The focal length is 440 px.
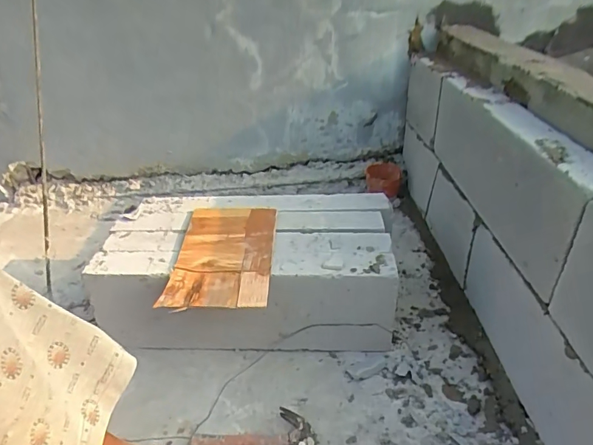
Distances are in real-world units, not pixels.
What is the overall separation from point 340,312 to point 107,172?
0.961 m

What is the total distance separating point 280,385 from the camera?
2.771ft

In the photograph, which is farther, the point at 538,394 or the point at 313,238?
the point at 313,238

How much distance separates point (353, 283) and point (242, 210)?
0.307 metres

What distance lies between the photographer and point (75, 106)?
4.492 ft

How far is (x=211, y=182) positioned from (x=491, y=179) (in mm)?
862

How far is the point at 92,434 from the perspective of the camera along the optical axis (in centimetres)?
28.1

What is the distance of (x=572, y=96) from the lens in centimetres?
68.8

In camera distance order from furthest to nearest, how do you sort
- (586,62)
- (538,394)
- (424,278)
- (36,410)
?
(586,62) > (424,278) > (538,394) > (36,410)

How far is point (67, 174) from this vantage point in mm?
1400

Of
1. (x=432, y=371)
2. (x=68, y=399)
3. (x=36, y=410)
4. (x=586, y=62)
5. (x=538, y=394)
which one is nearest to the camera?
(x=36, y=410)

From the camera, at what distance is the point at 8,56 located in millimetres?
1166

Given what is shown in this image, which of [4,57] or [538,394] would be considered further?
[4,57]

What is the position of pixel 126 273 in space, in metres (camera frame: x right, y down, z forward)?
(-0.317, 0.095, 0.821)

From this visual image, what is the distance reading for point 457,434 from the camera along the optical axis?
745mm

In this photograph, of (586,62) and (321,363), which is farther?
(586,62)

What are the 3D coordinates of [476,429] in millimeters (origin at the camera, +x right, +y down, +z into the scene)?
(305, 351, 747)

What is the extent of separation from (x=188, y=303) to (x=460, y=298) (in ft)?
1.985

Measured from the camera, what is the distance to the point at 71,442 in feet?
0.869

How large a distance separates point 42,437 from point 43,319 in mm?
69

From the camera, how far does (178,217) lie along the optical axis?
0.978 metres

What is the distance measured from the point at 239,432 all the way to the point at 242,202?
49.2cm

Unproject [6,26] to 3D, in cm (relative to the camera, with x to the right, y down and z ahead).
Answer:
(-73.5, -49.7, 111.7)
